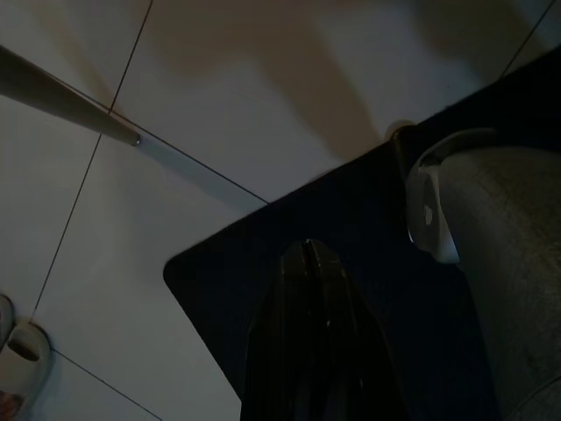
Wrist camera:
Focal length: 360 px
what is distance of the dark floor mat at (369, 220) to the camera Approximately 0.598m.
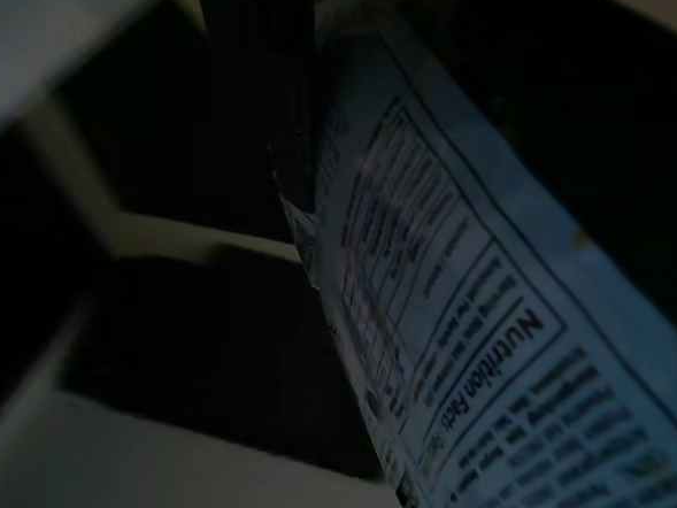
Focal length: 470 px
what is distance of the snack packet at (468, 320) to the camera Approximately 0.072m.
